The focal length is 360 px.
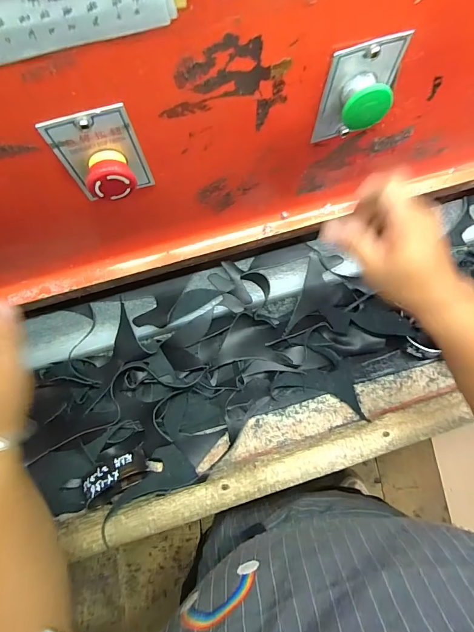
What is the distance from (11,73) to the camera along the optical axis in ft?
0.681

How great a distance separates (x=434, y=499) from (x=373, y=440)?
107.3 centimetres

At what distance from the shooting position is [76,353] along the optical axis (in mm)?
463

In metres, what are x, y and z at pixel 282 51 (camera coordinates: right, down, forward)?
(0.030, -0.178, 0.244)

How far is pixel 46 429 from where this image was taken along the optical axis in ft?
1.563

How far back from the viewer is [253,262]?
1.681ft

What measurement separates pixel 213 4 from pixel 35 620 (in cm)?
45.4

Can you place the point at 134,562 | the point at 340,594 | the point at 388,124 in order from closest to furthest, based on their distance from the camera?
the point at 340,594
the point at 388,124
the point at 134,562

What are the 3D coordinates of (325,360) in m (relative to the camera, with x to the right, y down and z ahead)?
(0.119, 0.060, 0.486)

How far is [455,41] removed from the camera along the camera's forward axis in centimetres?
27.8

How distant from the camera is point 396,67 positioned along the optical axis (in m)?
0.283

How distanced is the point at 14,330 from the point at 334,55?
0.332 meters

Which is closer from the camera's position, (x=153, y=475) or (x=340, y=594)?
(x=340, y=594)

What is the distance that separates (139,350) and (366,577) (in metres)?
0.360

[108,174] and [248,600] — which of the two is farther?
[108,174]

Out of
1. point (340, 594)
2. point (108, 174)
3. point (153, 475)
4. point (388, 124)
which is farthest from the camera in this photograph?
point (153, 475)

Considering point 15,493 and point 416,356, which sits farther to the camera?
point 416,356

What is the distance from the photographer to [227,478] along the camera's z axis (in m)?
0.426

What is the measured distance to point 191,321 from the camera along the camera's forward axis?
490mm

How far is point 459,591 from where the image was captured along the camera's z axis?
8.33 inches

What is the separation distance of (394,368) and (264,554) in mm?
304

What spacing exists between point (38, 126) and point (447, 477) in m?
1.604

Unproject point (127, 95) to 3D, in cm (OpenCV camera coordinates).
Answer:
(-7.4, -14.8, 24.4)
